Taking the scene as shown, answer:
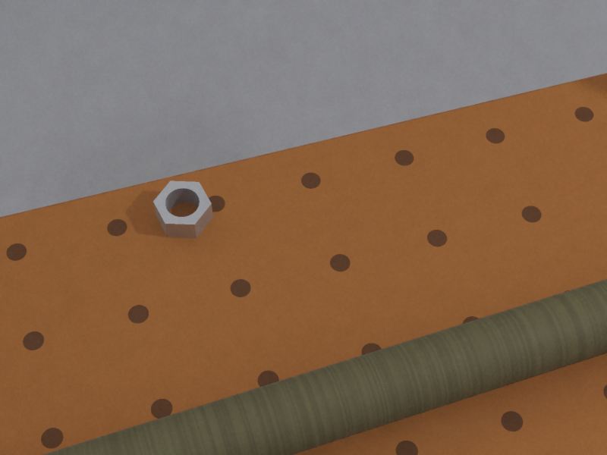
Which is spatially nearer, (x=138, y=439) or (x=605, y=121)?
(x=138, y=439)

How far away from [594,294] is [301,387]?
0.354ft

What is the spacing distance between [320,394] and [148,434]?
5.8 centimetres

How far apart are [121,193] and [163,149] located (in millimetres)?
1109

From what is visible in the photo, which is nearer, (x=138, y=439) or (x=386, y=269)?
(x=138, y=439)

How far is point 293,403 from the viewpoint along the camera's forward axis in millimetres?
387

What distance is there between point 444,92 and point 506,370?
4.067ft

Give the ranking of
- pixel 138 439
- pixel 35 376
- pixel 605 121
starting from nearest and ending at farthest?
pixel 138 439 → pixel 35 376 → pixel 605 121

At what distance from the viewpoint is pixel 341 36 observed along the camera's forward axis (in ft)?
5.452

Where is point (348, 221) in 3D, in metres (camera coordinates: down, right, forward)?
(-0.002, 0.017, 0.454)

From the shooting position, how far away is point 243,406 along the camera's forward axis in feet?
1.269

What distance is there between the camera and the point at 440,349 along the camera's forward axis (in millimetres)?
397

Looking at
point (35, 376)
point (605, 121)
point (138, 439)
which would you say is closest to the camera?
point (138, 439)

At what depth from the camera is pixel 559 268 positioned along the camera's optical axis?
443 mm

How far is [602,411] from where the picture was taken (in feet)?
1.355

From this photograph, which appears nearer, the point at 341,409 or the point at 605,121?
the point at 341,409

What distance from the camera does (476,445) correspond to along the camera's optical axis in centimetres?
40.6

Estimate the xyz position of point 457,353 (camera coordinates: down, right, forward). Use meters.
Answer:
(0.043, 0.052, 0.397)

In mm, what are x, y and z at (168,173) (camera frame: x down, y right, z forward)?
(-71, -177, 1540)

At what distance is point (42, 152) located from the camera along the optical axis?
1.556m

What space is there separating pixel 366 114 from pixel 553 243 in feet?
3.780

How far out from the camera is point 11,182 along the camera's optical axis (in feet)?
5.025

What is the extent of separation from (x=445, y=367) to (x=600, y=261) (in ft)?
0.291
